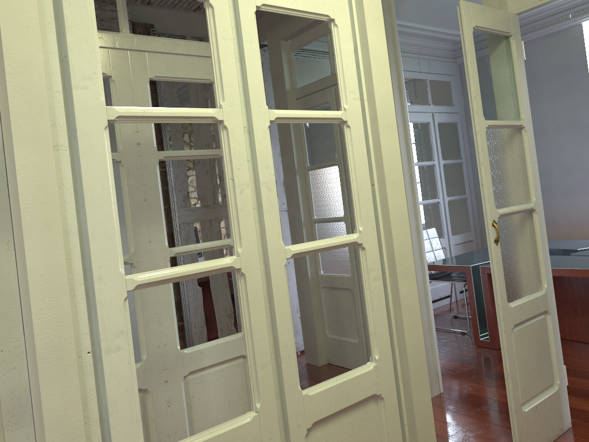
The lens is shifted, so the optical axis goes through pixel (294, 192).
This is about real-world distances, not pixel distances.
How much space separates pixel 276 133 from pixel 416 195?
1.69 m

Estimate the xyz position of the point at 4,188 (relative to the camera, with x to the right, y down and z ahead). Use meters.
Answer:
(-1.07, -0.01, 1.88)

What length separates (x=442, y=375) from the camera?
3591 millimetres

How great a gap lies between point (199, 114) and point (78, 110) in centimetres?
33

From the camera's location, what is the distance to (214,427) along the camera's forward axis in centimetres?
141

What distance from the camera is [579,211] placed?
208 inches

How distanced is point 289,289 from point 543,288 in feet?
7.68

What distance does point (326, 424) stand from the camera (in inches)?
65.0

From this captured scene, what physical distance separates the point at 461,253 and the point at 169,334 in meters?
4.50

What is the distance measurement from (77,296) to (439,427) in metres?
2.33

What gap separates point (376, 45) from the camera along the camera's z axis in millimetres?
1877

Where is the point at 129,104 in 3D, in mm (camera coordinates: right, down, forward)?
(-716, -382, 2213)

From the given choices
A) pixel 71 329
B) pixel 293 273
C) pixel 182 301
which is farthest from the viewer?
pixel 293 273

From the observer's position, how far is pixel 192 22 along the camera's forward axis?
425 cm

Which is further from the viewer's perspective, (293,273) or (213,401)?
(293,273)

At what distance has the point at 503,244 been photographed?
8.02 feet

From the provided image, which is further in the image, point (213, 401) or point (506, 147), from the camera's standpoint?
point (506, 147)

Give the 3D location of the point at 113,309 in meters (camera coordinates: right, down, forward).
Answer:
(-0.45, 0.29, 1.26)

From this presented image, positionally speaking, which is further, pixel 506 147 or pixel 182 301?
pixel 182 301

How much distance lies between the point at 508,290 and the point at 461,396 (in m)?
1.11

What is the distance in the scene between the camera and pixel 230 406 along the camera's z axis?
2389mm

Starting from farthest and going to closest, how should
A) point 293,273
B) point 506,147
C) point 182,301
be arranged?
point 293,273, point 182,301, point 506,147

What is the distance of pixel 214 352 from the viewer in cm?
235
